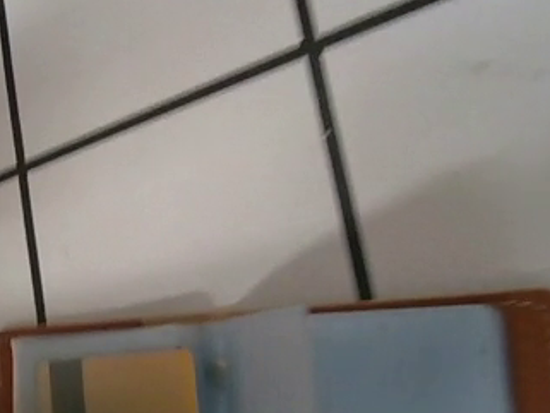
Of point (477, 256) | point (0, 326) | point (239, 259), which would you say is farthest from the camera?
point (0, 326)

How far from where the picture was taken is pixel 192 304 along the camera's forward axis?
178 millimetres

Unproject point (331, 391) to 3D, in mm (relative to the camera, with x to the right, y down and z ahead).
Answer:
(13, 41, 152)

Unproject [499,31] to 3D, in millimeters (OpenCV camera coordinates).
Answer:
(47, -37, 157)

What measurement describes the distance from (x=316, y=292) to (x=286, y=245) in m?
0.014

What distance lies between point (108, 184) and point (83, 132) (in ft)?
0.064

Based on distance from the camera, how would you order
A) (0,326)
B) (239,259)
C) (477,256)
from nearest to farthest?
(477,256) < (239,259) < (0,326)

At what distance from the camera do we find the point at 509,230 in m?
0.150

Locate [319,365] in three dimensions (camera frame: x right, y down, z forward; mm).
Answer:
(10, 37, 156)

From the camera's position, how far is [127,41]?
0.198m

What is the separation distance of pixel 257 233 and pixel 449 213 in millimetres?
46

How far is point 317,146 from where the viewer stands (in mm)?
170

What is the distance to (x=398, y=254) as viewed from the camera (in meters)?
0.158

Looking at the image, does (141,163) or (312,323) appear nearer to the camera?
(312,323)

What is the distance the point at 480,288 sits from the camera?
0.150 m

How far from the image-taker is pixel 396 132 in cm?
16.2

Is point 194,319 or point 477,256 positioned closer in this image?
point 477,256

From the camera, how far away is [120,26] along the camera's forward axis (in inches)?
7.86

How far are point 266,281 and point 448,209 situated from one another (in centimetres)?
4.6

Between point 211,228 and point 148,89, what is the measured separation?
0.150 feet

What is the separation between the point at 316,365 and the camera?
15.7cm

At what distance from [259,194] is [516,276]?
6.2 centimetres
